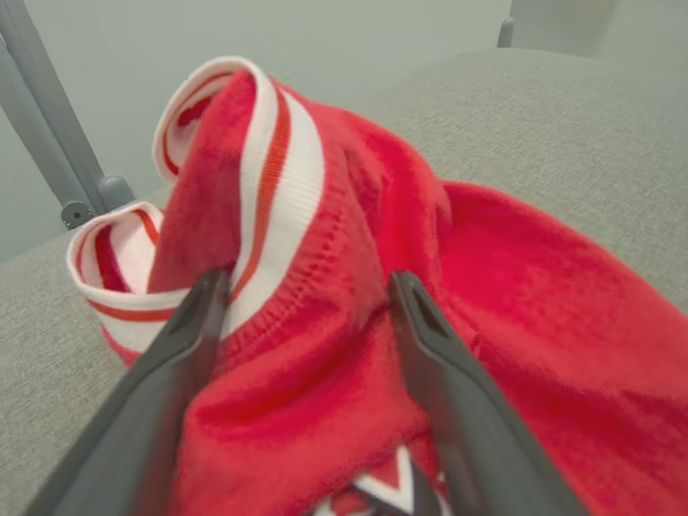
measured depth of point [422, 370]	8.4 cm
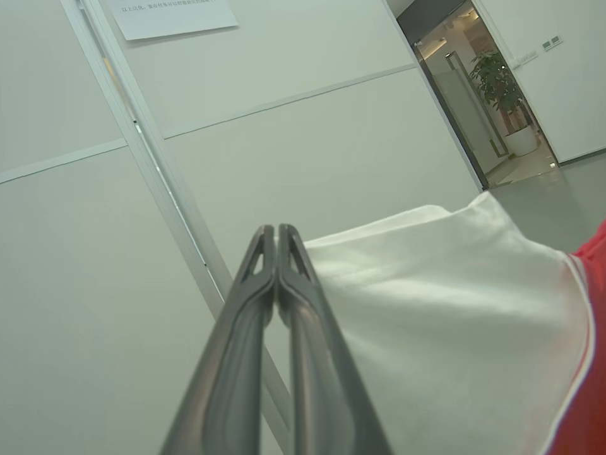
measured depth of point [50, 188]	49.3 cm
